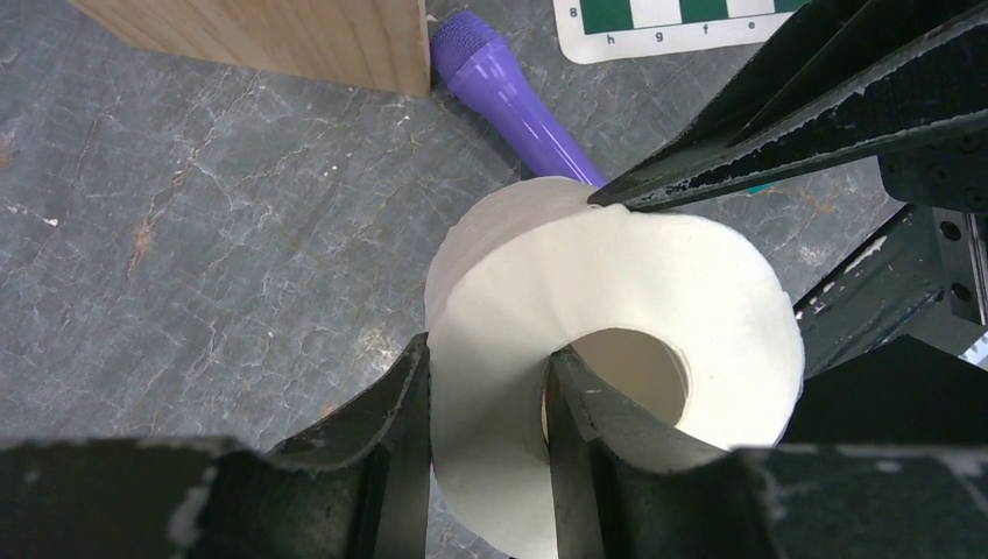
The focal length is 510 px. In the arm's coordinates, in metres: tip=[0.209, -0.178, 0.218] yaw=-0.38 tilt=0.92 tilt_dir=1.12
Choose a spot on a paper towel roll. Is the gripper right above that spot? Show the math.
Paper towel roll: pixel (557, 268)
Where the gripper would land: (495, 343)
Offset right in the picture ≈ 0.011 m
Offset up in the picture ≈ 0.021 m
Picture right, in the arm's axes = (cos(yaw), sin(yaw)) = (cos(-0.38), sin(-0.38)) = (0.929, -0.371)
Picture up, in the arm's axes = (-sin(yaw), cos(yaw)) = (0.371, 0.929)
Move = offset right * picture right + offset up * picture up = 0.011 * (0.929, -0.371) + 0.021 * (0.371, 0.929) = (0.018, 0.015) m
New position = tip + move = (0.209, -0.178) + (0.018, 0.015) = (0.227, -0.163) m
Length of the move = sqrt(0.018^2 + 0.015^2) = 0.023 m
Lined up (within 0.02 m)? 0.023 >= 0.02, so no
